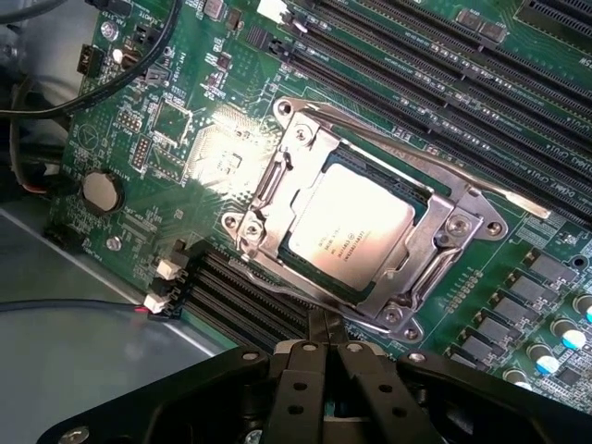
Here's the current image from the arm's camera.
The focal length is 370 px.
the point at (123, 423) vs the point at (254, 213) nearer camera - The point at (123, 423)
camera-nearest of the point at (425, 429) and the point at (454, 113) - The point at (425, 429)
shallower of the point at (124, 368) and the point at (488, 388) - The point at (488, 388)
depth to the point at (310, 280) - 160 millimeters
